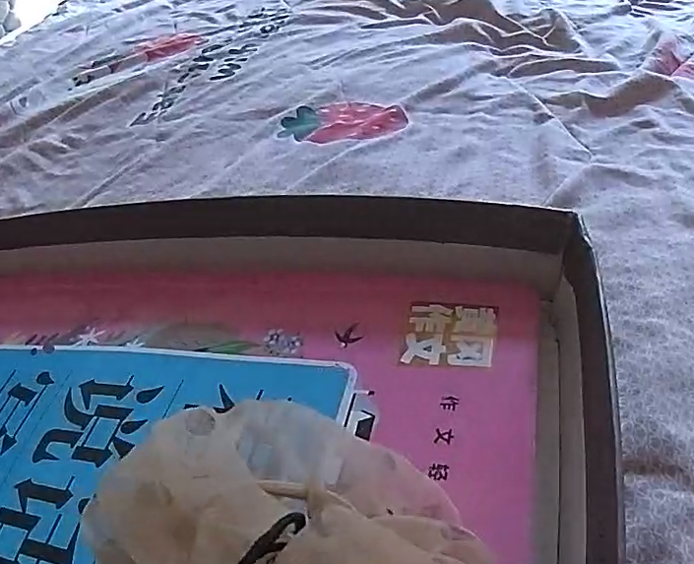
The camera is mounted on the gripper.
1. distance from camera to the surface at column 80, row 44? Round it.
0.60 m
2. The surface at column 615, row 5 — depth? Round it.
0.55 m
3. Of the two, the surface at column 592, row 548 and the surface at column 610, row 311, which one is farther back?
the surface at column 610, row 311
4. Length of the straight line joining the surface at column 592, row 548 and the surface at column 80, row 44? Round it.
0.68 m
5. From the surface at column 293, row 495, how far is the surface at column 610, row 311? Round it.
0.15 m
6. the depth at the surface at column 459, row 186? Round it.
0.29 m
